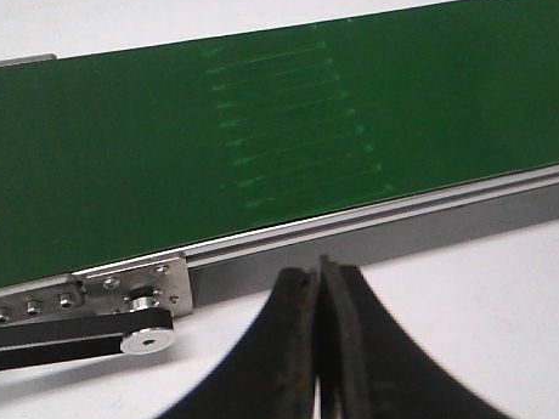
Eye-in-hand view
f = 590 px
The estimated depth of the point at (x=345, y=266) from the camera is 4.7 in.
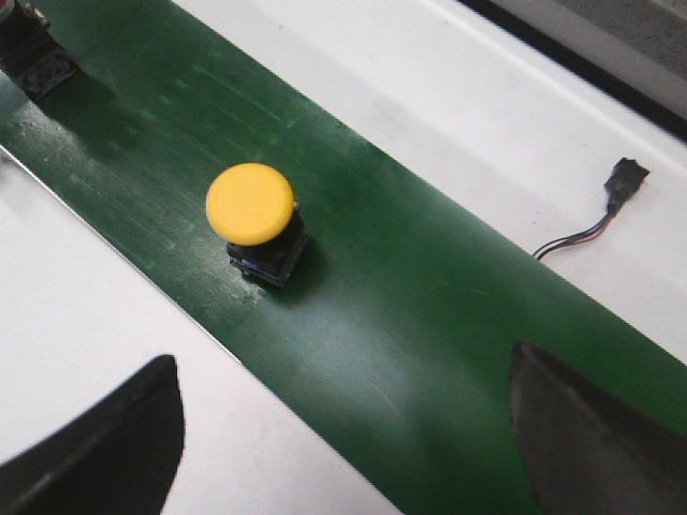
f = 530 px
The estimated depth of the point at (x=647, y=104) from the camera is 15.5 in.
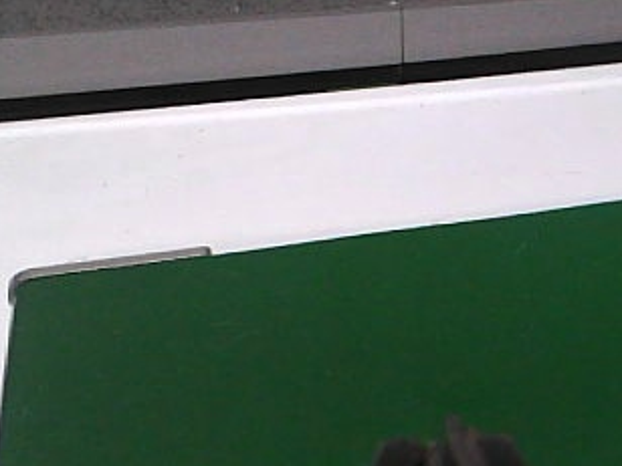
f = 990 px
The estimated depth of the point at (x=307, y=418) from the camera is 13.9 in.
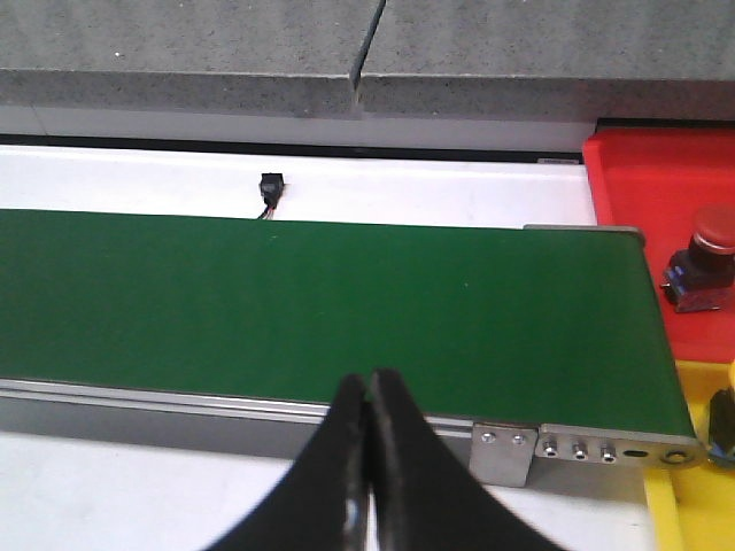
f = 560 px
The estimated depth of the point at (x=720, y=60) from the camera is 19.0 in.
